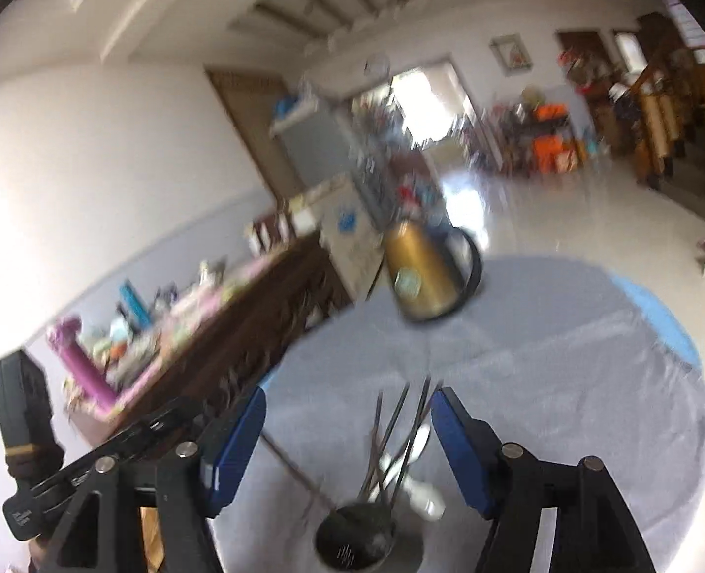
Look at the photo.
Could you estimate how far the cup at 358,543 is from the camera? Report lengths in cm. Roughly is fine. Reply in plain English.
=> The depth of the cup at 358,543 is 20 centimetres.
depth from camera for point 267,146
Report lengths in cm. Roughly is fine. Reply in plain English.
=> Relative to the camera, point 267,146 sits at a depth of 273 centimetres.
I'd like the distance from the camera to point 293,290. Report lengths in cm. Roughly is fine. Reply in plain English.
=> From where the picture was taken, point 293,290 is about 93 centimetres away.
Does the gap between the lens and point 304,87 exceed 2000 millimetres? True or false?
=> true
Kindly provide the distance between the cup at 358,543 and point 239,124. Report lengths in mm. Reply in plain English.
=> The distance from the cup at 358,543 to point 239,124 is 3051 millimetres.
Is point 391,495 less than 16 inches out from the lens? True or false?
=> true
